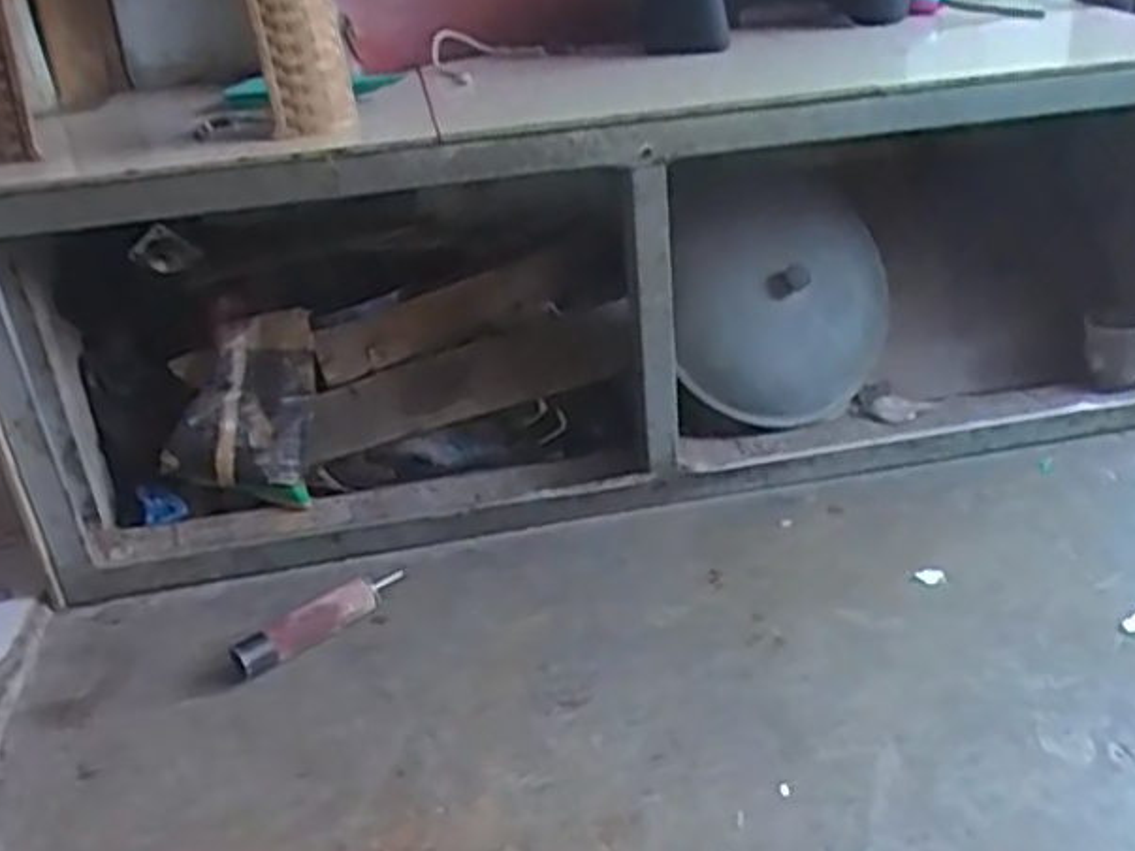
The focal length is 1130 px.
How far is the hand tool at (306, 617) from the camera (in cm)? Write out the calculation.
Edge pixels: (233, 666), (405, 572)
Physical size across the line of sight: about 17.5 cm
Size in pixels = sqrt((405 - 233)^2 + (666 - 572)^2) = 196 px
Depth = focal length * physical size / size in pixels = 1130 * 17.5 / 196 = 100.9 cm
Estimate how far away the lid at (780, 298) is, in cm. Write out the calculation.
Edge pixels: (780, 169), (780, 430)
Physical size across the line of sight: about 27.5 cm
Size in pixels = 430 - 169 = 261 px
Depth = focal length * physical size / size in pixels = 1130 * 27.5 / 261 = 119.1 cm
